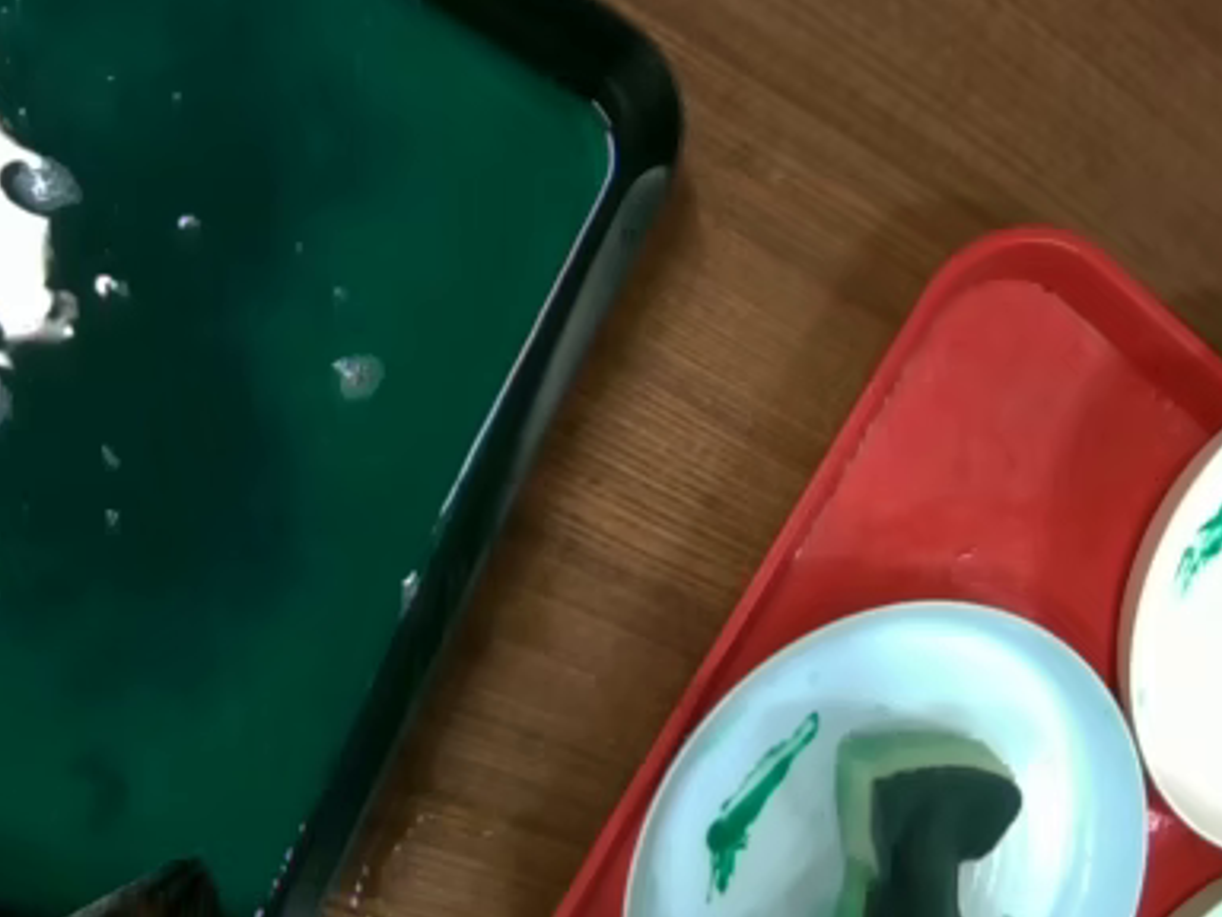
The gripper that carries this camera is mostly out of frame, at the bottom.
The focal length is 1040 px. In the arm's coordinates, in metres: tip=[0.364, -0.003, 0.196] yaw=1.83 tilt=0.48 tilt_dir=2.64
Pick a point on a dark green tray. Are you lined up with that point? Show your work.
Dark green tray: at (377, 186)
Where the gripper would land: (493, 589)
Gap right in the image ≈ -0.029 m
Gap up in the image ≈ 0.107 m
Image right, in the arm's axes = (cos(yaw), sin(yaw)) = (cos(1.83), sin(1.83)) = (-0.256, 0.967)
Image up, in the arm's axes = (-sin(yaw), cos(yaw)) = (-0.967, -0.256)
Move = gap right × image right + gap up × image up = -0.029 × (-0.256, 0.967) + 0.107 × (-0.967, -0.256) = (-0.096, -0.055) m
Target = tip + move = (0.364, -0.003) + (-0.096, -0.055) = (0.268, -0.058) m
Length of the move = √((-0.096)² + (-0.055)²) = 0.111 m
Lined up (within 0.02 m)? 0.111 ≥ 0.02, so no
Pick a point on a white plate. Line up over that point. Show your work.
White plate: at (943, 663)
Where the gripper would land: (493, 589)
Gap right in the image ≈ 0.142 m
Gap up in the image ≈ -0.030 m
Image right, in the arm's axes = (cos(yaw), sin(yaw)) = (cos(1.83), sin(1.83)) = (-0.256, 0.967)
Image up, in the arm's axes = (-sin(yaw), cos(yaw)) = (-0.967, -0.256)
Move = gap right × image right + gap up × image up = 0.142 × (-0.256, 0.967) + (-0.030) × (-0.967, -0.256) = (-0.007, 0.145) m
Target = tip + move = (0.364, -0.003) + (-0.007, 0.145) = (0.357, 0.142) m
Length of the move = √((-0.007)² + 0.145²) = 0.145 m
Lined up before moving (within 0.02 m)? 0.145 ≥ 0.02, so no
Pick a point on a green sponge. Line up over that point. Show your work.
Green sponge: at (927, 797)
Where the gripper would land: (493, 589)
Gap right in the image ≈ 0.121 m
Gap up in the image ≈ -0.063 m
Image right, in the arm's axes = (cos(yaw), sin(yaw)) = (cos(1.83), sin(1.83)) = (-0.256, 0.967)
Image up, in the arm's axes = (-sin(yaw), cos(yaw)) = (-0.967, -0.256)
Move = gap right × image right + gap up × image up = 0.121 × (-0.256, 0.967) + (-0.063) × (-0.967, -0.256) = (0.030, 0.133) m
Target = tip + move = (0.364, -0.003) + (0.030, 0.133) = (0.394, 0.130) m
Length of the move = √(0.030² + 0.133²) = 0.136 m
Lined up before moving (within 0.02 m)? 0.136 ≥ 0.02, so no
